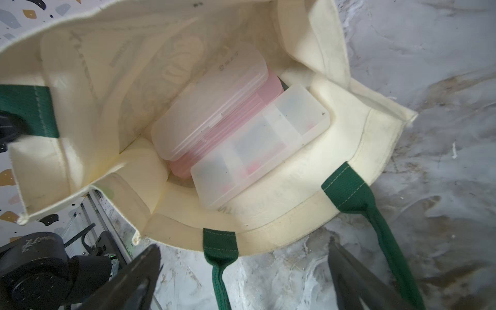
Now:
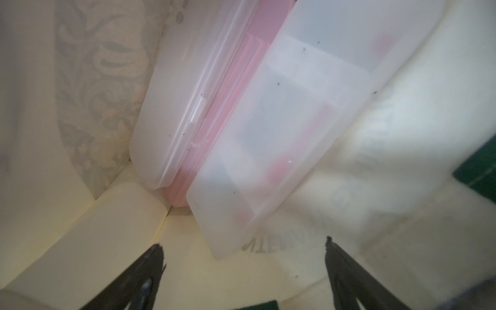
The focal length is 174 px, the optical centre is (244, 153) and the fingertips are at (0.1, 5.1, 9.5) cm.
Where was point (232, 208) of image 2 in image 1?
[221, 182]
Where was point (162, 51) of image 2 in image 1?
[202, 78]
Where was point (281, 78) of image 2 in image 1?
[267, 123]
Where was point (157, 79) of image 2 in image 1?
[192, 92]
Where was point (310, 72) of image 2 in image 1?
[279, 126]
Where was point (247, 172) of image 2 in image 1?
[236, 163]
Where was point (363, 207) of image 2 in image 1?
[287, 196]
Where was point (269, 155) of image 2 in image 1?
[251, 158]
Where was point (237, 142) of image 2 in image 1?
[235, 147]
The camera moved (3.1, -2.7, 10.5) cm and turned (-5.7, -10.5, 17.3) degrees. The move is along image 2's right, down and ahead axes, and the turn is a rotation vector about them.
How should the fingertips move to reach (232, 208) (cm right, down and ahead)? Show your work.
Match in image 1: (221, 182)
Lens distortion: small
With the camera's turn undone = (221, 182) rotated by (5.7, 10.5, -17.3) degrees = (260, 165)
Shift in y = 165 - 208 = -43 px
Pixels from centre = 165 - 153 = 12 px
Depth = (focal length × move down - pixels from centre × move ahead) / shift = (174 × (-2.7) - 12 × 10.5) / (-43) = (-469.8 - 126) / (-43) = -595.8 / (-43) = 13.9 cm
Right of the camera ≈ -0.9 cm
Down from the camera ≈ 4.1 cm
Offset = (right, down, depth) - fingertips = (-0.9, 4.1, 13.9) - (0.1, 5.1, 9.5) = (-1.0, -1.0, 4.4) cm
Between the fingers? no
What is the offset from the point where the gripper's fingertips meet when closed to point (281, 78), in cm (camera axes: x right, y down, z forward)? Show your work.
Match in image 1: (267, 123)
Lens distortion: small
With the camera's turn undone = (267, 123) rotated by (5.7, 10.5, -17.3) degrees = (288, 93)
Shift in y = 93 - 78 = 15 px
Pixels from centre = 93 - 153 = -60 px
Depth = (focal length × move down - pixels from centre × move ahead) / shift = (174 × (-2.7) - (-60) × 10.5) / 15 = (-469.8 - (-630)) / 15 = 160.2 / 15 = 10.7 cm
Right of the camera ≈ 2.3 cm
Down from the camera ≈ -4.3 cm
Offset = (right, down, depth) - fingertips = (2.3, -4.3, 10.7) - (0.1, 5.1, 9.5) = (2.2, -9.4, 1.2) cm
Between the fingers? no
